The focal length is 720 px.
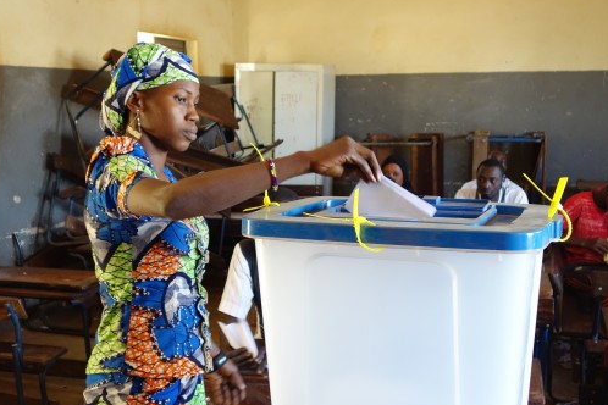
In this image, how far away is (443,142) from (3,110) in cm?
419

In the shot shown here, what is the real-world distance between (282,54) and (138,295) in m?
6.53

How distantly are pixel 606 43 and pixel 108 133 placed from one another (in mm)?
6195

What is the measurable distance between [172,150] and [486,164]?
3.40m

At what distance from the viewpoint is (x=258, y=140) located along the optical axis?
737 centimetres

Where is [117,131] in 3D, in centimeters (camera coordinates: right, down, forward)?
(-40, -15, 156)

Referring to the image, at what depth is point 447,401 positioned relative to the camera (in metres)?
0.92

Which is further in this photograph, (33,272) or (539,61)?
(539,61)

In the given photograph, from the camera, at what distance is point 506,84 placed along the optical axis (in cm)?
698

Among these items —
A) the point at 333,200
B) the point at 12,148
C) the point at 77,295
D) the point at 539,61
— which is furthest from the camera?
the point at 539,61

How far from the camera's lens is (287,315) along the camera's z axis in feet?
3.26

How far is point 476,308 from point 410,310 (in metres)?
0.08

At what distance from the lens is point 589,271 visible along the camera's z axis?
404 centimetres

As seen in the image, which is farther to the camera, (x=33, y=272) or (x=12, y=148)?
(x=12, y=148)

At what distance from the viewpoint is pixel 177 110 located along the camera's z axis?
4.98 feet

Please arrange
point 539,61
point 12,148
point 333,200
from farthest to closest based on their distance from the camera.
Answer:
point 539,61, point 12,148, point 333,200

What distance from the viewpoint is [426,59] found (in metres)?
7.22

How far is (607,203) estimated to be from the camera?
442cm

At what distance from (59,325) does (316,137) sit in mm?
3158

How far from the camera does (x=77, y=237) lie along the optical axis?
5207mm

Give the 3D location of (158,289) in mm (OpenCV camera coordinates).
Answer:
(-291, 174, 1446)

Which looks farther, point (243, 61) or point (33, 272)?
point (243, 61)

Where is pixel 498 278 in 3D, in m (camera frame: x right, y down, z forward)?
(0.24, 0.09, 0.87)
